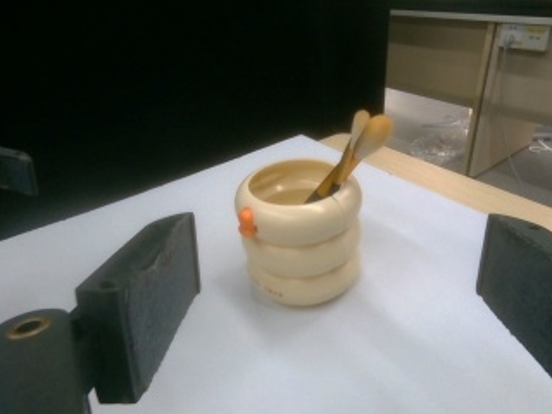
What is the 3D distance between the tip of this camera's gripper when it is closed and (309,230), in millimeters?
157

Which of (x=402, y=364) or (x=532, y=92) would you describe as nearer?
(x=402, y=364)

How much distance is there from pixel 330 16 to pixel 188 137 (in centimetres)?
68.1

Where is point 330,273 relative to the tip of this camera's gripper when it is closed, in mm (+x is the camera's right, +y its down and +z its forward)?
(27, 47, 188)

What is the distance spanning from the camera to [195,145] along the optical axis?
3.810 ft

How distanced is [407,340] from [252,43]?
3.672ft

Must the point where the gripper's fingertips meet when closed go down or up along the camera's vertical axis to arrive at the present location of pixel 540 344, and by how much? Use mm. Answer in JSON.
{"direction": "down", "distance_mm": 23}

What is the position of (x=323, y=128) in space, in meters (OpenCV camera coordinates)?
(0.199, -0.326, 1.550)

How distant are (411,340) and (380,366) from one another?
3.4 cm

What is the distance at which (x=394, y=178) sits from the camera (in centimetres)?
48.6

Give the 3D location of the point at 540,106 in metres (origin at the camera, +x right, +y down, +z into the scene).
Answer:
(1.046, -0.399, 1.401)

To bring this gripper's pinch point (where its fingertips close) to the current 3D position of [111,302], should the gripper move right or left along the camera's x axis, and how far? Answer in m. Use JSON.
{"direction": "left", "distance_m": 0.044}

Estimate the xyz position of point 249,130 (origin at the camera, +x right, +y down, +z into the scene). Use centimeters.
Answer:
(-8.9, -26.3, 129.6)

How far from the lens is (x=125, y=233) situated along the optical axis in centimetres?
43.6

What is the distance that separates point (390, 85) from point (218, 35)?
3.825 ft

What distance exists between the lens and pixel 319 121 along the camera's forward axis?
1.523 metres

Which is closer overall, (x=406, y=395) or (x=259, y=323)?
(x=406, y=395)

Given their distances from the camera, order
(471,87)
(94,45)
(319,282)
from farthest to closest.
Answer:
(471,87), (94,45), (319,282)

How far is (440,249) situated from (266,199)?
0.180 metres

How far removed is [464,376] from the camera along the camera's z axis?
9.73 inches

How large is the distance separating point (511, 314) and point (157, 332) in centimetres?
8.1

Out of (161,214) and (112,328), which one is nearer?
(112,328)

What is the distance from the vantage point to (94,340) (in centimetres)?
6.6

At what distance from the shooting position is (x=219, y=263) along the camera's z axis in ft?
1.241

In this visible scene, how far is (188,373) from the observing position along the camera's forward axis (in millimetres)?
277

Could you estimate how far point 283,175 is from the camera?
340 mm

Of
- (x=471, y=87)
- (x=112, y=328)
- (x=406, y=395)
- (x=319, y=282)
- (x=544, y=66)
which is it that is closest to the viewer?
(x=112, y=328)
